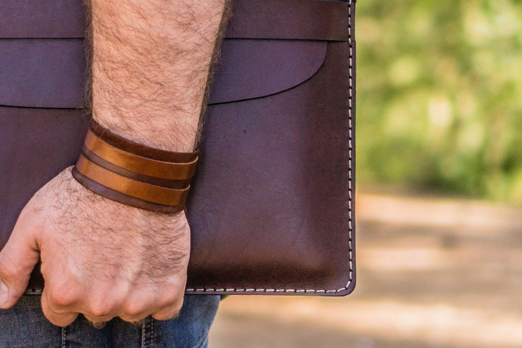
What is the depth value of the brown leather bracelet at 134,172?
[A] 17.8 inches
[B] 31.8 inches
[B] 31.8 inches
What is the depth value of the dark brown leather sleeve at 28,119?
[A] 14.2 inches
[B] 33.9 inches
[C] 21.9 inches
[B] 33.9 inches
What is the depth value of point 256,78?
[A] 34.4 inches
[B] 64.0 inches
[A] 34.4 inches
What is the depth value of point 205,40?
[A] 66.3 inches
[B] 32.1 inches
[B] 32.1 inches
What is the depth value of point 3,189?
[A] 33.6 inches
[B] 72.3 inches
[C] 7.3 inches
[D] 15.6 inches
[A] 33.6 inches
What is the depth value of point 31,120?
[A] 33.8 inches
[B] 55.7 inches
[A] 33.8 inches
